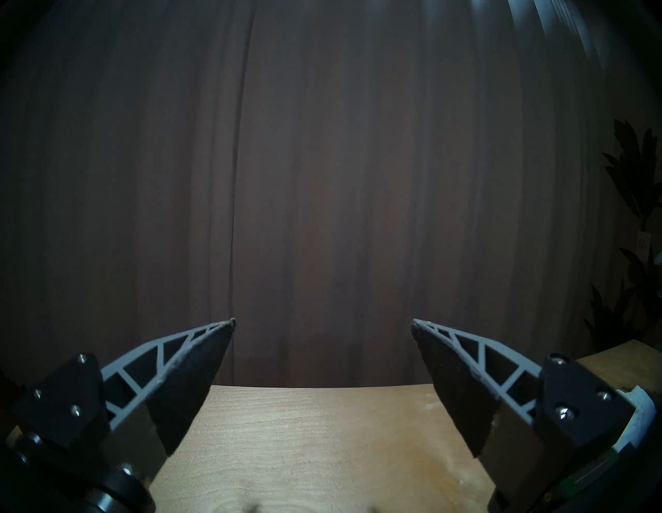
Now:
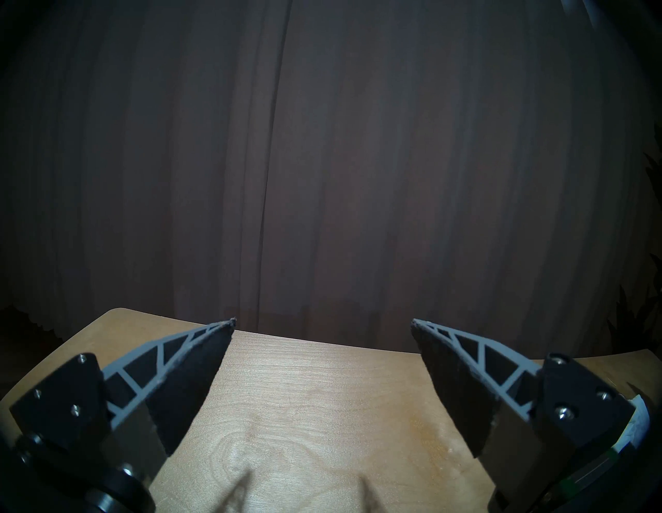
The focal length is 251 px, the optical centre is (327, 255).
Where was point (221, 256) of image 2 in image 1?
[188, 302]
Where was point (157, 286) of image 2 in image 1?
[122, 338]
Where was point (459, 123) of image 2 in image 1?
[416, 152]
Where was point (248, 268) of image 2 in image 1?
[218, 312]
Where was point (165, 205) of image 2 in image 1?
[126, 251]
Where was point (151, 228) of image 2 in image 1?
[112, 277]
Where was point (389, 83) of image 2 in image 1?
[347, 119]
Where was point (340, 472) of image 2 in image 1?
out of view
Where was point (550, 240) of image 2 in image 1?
[515, 252]
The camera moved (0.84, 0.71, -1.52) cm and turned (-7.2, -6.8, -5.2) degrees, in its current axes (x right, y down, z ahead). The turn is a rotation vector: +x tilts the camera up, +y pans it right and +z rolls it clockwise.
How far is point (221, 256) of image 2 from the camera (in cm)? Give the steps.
Match in image 1: (188, 302)
Lens distortion: small
Corrected for the turn = (188, 302) rotated by (7.2, 6.8, 5.2) degrees = (224, 258)
Disparity in x = 224 − 221 = 3 px, too small to triangulate
Depth ≈ 85.5 cm
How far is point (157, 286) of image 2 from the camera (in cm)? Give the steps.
Match in image 1: (122, 338)
Lens distortion: too large to triangulate
Depth ≈ 88.4 cm
